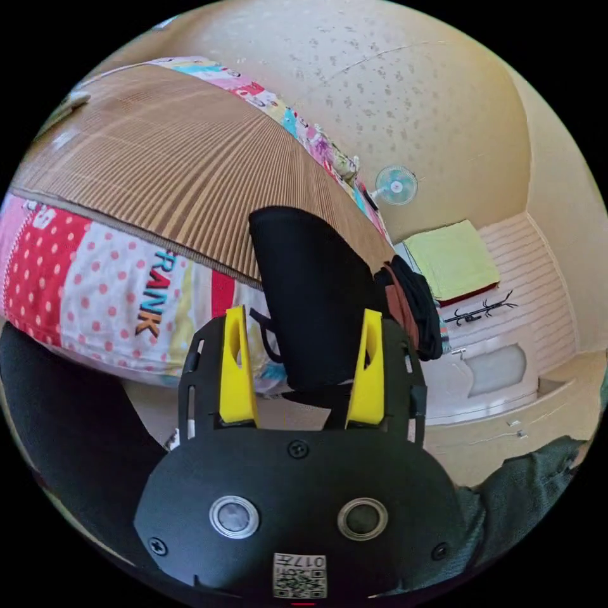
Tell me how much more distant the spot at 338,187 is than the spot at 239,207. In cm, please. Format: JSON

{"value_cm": 51.1}

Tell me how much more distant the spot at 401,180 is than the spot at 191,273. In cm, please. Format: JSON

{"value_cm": 96.4}

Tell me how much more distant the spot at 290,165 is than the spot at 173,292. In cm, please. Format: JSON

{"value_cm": 28.6}

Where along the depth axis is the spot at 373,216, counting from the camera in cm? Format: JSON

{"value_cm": 115.5}

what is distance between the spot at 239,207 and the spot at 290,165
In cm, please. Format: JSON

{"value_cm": 32.9}

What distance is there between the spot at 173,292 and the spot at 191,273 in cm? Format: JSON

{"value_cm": 2.6}

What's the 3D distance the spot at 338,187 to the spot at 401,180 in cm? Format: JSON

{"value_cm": 86.1}

